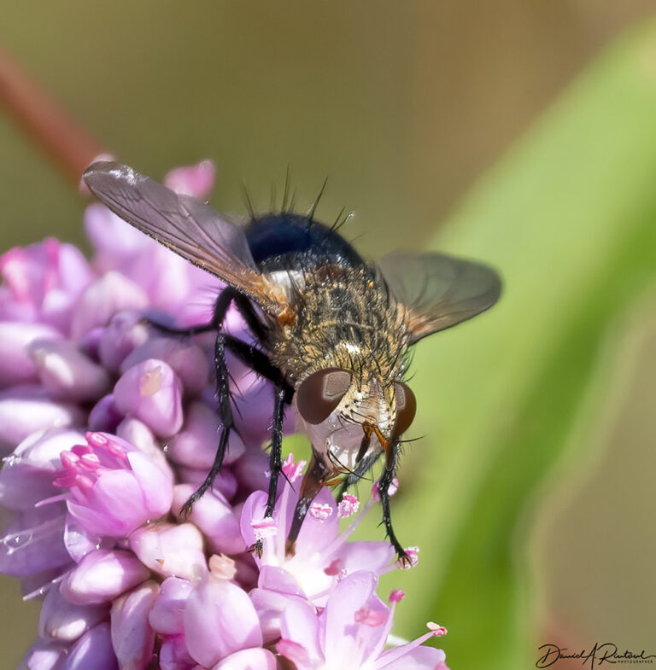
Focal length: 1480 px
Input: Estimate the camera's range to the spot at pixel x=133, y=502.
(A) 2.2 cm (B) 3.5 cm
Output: (B)
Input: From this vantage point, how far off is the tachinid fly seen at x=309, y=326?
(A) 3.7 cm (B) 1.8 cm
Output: (A)
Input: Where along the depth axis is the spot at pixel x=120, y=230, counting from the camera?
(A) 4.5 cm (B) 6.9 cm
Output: (A)
